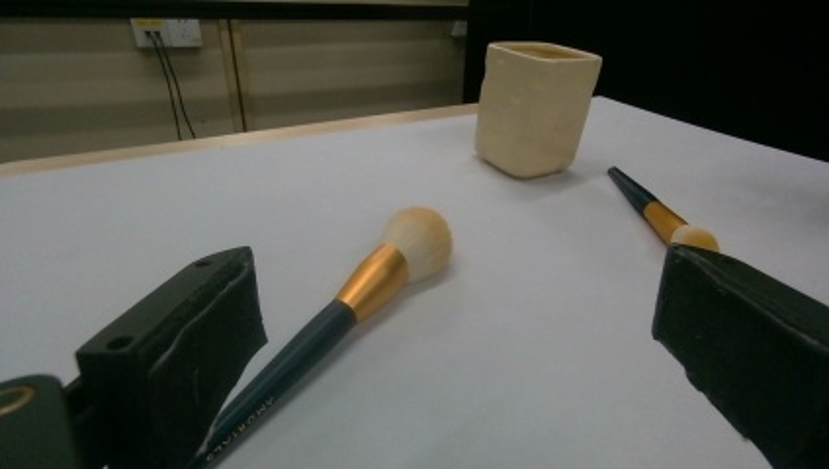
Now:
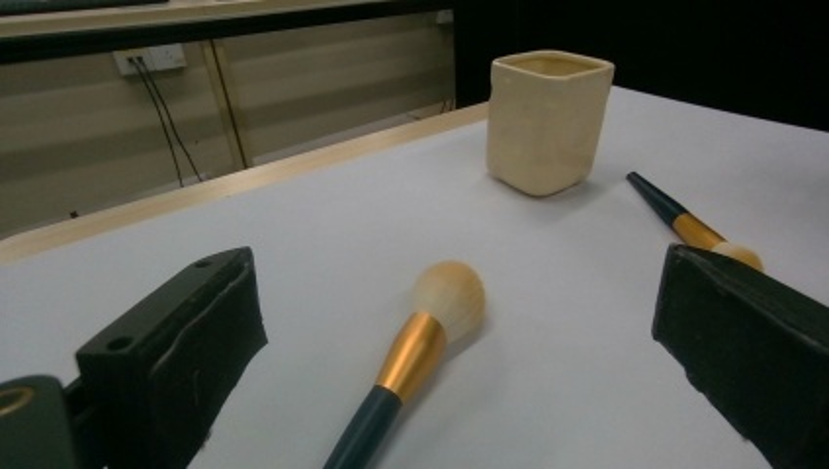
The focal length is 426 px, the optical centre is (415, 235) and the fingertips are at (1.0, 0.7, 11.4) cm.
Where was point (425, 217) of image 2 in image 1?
[409, 183]
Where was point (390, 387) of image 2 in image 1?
[348, 303]
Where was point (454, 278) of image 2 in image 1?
[423, 219]
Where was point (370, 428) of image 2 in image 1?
[323, 333]
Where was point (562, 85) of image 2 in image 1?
[550, 67]
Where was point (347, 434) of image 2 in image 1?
[300, 335]
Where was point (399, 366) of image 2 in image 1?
[360, 286]
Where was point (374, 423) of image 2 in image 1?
[327, 329]
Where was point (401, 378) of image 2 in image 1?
[360, 296]
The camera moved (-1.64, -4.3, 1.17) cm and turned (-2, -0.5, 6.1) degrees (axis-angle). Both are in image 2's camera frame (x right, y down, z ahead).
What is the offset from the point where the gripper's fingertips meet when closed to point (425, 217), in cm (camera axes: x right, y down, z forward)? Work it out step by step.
In image 1: (409, 183)
Lens distortion: small
With the camera's turn undone = (409, 183) rotated by (2, 0.5, -6.1) degrees = (406, 169)
Parallax in y = 169 - 217 = -48 px
Pixels from centre = 169 - 235 = -66 px
Depth = (focal length * move down - pixels from centre * move ahead) / parallax = (426 * (-4.3) - (-66) * 1.17) / (-48) = (-1831.8 - (-77.22)) / (-48) = -1754.58 / (-48) = 36.6 cm
Right of the camera = (x - centre x) * depth / focal length = (425 - 415) * 36.6 / 426 = 0.9 cm
Down from the camera = (y - centre y) * depth / focal length = (217 - 235) * 36.6 / 426 = -1.5 cm
Offset = (right, down, depth) - fingertips = (0.9, -1.5, 36.6) - (1.0, 0.7, 11.4) = (-0.1, -2.2, 25.2) cm
Between the fingers? no
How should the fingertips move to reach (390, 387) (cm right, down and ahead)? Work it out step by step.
In image 1: (348, 303)
Lens distortion: small
With the camera's turn undone = (348, 303) rotated by (2, 0.5, -6.1) degrees = (359, 294)
Parallax in y = 294 - 387 = -93 px
Pixels from centre = 294 - 235 = 59 px
Depth = (focal length * move down - pixels from centre * move ahead) / parallax = (426 * (-4.3) - 59 * 1.17) / (-93) = (-1831.8 - 69.03) / (-93) = -1900.83 / (-93) = 20.4 cm
Right of the camera = (x - centre x) * depth / focal length = (390 - 415) * 20.4 / 426 = -1.2 cm
Down from the camera = (y - centre y) * depth / focal length = (387 - 235) * 20.4 / 426 = 7.3 cm
Offset = (right, down, depth) - fingertips = (-1.2, 7.3, 20.4) - (1.0, 0.7, 11.4) = (-2.2, 6.6, 9.0) cm
Between the fingers? no
